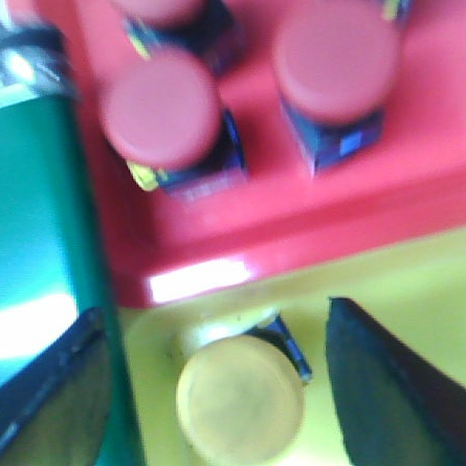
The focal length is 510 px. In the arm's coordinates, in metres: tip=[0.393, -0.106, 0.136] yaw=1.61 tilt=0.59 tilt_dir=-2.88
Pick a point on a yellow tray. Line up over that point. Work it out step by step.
Yellow tray: at (463, 293)
Spot straight below the gripper: (245, 336)
Gap right in the picture ≈ 0.086 m
Gap up in the picture ≈ 0.014 m
Picture right, in the arm's axes = (cos(yaw), sin(yaw)) = (cos(1.61), sin(1.61)) = (-0.039, 0.999)
Picture up, in the arm's axes = (-sin(yaw), cos(yaw)) = (-0.999, -0.039)
Move = gap right · picture right + gap up · picture up = 0.086 · (-0.039, 0.999) + 0.014 · (-0.999, -0.039) = (-0.017, 0.085) m
Target = tip + move = (0.393, -0.106) + (-0.017, 0.085) = (0.376, -0.021) m
Distance to move = √((-0.017)² + 0.085²) = 0.087 m
Lined up before the move (within 0.02 m)? 0.087 ≥ 0.02, so no
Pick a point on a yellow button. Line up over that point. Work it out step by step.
Yellow button: at (240, 393)
Spot straight below the gripper: (245, 336)
Gap right in the picture ≈ -0.003 m
Gap up in the picture ≈ -0.017 m
Picture right, in the arm's axes = (cos(yaw), sin(yaw)) = (cos(1.61), sin(1.61)) = (-0.039, 0.999)
Picture up, in the arm's axes = (-sin(yaw), cos(yaw)) = (-0.999, -0.039)
Move = gap right · picture right + gap up · picture up = -0.003 · (-0.039, 0.999) + (-0.017) · (-0.999, -0.039) = (0.017, -0.002) m
Target = tip + move = (0.393, -0.106) + (0.017, -0.002) = (0.410, -0.108) m
Distance to move = √(0.017² + (-0.002)²) = 0.017 m
Lined up before the move (within 0.02 m)? 0.017 < 0.02, so yes
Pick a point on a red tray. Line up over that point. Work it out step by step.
Red tray: at (461, 156)
Spot straight below the gripper: (245, 336)
Gap right in the picture ≈ 0.090 m
Gap up in the picture ≈ 0.073 m
Picture right, in the arm's axes = (cos(yaw), sin(yaw)) = (cos(1.61), sin(1.61)) = (-0.039, 0.999)
Picture up, in the arm's axes = (-sin(yaw), cos(yaw)) = (-0.999, -0.039)
Move = gap right · picture right + gap up · picture up = 0.090 · (-0.039, 0.999) + 0.073 · (-0.999, -0.039) = (-0.076, 0.087) m
Target = tip + move = (0.393, -0.106) + (-0.076, 0.087) = (0.317, -0.019) m
Distance to move = √((-0.076)² + 0.087²) = 0.116 m
Lined up before the move (within 0.02 m)? 0.116 ≥ 0.02, so no
